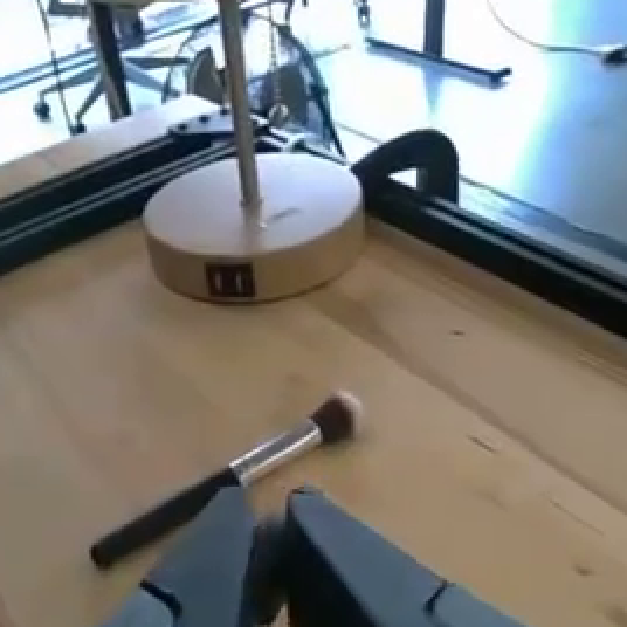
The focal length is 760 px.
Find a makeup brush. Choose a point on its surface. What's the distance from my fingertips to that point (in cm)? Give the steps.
Where the fingertips would meet: pixel (280, 517), depth ≈ 10.9 cm
Makeup brush: pixel (328, 429), depth ≈ 35.2 cm
Forward = object depth - fingertip depth = 35.2 - 10.9 = 24.3 cm
Right of the fingertips ≈ 4.6 cm
Down from the fingertips ≈ 0.1 cm
Straight-line distance = sqrt(forward^2 + right^2 + down^2) = sqrt(24.3^2 + 4.6^2 + 0.1^2) = 24.7 cm
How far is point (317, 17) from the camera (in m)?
3.578
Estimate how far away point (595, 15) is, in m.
3.199
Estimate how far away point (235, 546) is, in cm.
8.5
